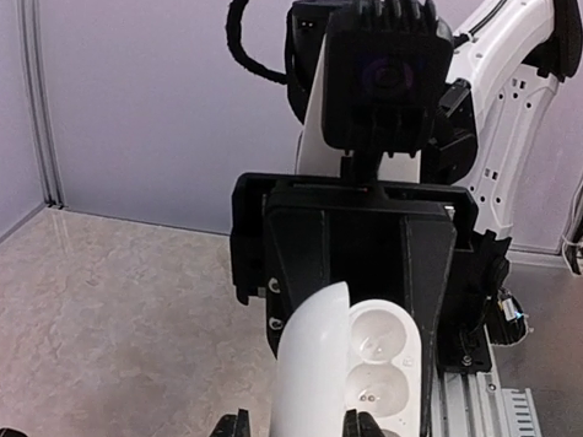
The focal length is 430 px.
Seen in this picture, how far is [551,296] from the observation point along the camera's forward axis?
0.59 meters

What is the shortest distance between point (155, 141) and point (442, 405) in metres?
0.62

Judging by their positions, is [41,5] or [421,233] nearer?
[421,233]

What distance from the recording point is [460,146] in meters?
0.26

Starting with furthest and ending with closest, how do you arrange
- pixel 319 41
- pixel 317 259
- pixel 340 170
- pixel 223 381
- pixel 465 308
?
pixel 465 308 > pixel 223 381 > pixel 319 41 > pixel 340 170 > pixel 317 259

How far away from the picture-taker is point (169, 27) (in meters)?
0.65

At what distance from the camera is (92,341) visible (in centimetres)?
48.4

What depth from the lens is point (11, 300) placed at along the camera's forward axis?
1.743 feet

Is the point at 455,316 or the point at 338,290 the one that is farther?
the point at 455,316

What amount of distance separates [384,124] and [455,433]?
0.39 meters

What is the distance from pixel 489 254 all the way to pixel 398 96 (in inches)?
15.10

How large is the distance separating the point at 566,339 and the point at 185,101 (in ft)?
2.29

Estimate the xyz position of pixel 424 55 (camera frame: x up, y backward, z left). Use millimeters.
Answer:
(44, -110, -36)

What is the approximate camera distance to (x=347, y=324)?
0.330 feet

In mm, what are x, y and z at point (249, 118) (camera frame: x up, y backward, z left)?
(164, -697, 68)

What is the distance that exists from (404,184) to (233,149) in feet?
1.91

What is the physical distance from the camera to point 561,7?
0.32 m

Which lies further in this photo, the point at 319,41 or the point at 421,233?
the point at 319,41

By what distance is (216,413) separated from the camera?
41.4 centimetres

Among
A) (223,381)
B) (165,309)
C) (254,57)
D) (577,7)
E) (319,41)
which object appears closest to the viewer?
(319,41)

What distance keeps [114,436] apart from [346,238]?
14.15 inches

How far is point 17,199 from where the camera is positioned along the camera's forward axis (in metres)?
0.74

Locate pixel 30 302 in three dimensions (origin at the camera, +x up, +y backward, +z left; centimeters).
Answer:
(-12.0, -53.1, 37.0)
